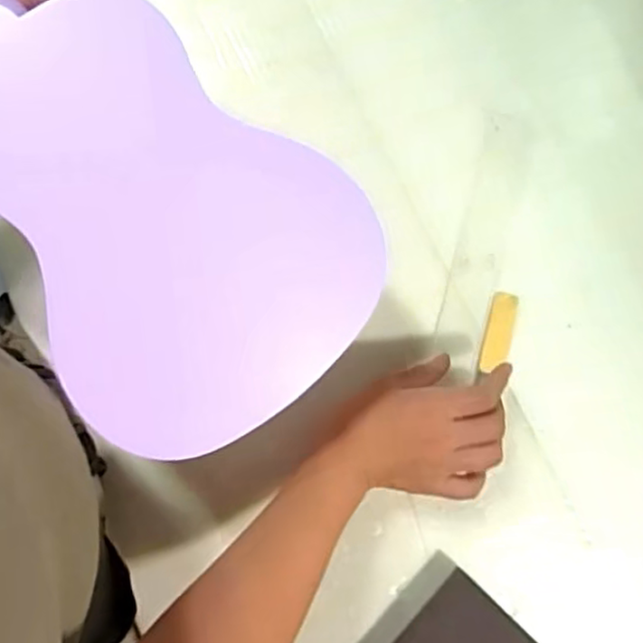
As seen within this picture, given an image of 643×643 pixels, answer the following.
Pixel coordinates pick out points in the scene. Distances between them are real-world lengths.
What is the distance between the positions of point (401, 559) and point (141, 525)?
7.62 inches

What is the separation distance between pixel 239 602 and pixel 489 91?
1.396 ft

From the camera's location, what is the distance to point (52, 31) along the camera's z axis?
33.6 centimetres

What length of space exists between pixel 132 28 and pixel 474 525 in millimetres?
421

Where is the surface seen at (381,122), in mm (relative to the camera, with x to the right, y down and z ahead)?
(49, -169, 527)

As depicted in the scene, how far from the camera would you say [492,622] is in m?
0.492

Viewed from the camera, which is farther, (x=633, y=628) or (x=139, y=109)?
(x=633, y=628)

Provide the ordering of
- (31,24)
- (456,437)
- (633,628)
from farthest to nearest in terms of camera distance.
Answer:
(633,628)
(456,437)
(31,24)

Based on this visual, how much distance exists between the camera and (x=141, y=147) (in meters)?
0.359

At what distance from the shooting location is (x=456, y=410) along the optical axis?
1.495 ft

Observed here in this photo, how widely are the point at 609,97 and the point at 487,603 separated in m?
0.406

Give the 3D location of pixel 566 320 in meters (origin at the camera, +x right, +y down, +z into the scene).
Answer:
(0.195, -0.004, 0.532)

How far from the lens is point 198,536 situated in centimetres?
48.8

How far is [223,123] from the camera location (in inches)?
14.27

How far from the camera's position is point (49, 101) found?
1.123 ft

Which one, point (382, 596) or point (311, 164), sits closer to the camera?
point (311, 164)

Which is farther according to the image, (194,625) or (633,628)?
(633,628)

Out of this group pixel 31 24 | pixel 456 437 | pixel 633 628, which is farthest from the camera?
pixel 633 628

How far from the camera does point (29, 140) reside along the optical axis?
0.344 m

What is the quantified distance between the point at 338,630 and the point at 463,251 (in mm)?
300

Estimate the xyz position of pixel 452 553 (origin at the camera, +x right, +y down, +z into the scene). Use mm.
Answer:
(95, 169, 507)

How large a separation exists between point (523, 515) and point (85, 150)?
408 millimetres

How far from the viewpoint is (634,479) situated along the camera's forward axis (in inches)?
20.56
